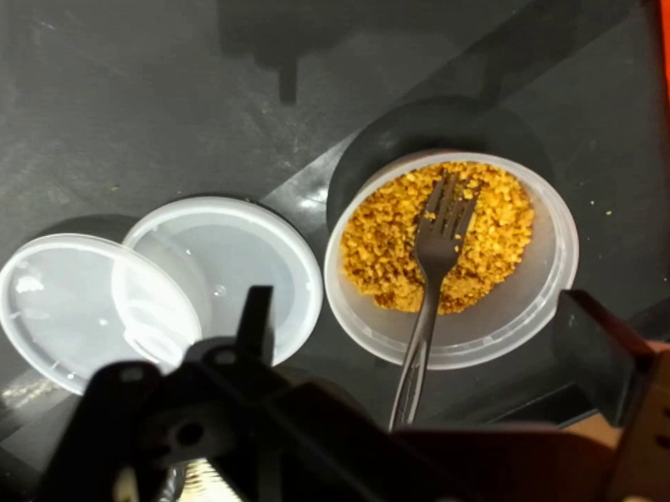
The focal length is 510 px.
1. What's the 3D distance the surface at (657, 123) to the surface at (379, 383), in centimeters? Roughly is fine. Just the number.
21
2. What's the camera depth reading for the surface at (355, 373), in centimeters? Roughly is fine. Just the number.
33
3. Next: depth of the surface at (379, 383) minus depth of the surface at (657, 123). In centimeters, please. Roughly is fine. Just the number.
8
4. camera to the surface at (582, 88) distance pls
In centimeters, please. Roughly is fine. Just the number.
25
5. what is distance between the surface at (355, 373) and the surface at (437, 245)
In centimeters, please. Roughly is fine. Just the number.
11
